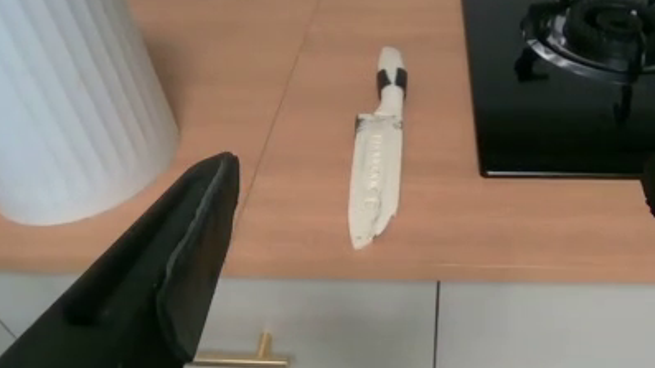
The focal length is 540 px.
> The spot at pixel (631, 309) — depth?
15.7 inches
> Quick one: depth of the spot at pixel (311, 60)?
24.2 inches
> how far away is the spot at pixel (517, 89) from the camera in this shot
20.8 inches
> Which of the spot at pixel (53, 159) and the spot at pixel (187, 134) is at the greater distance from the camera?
the spot at pixel (187, 134)
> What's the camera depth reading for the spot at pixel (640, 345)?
17.6 inches
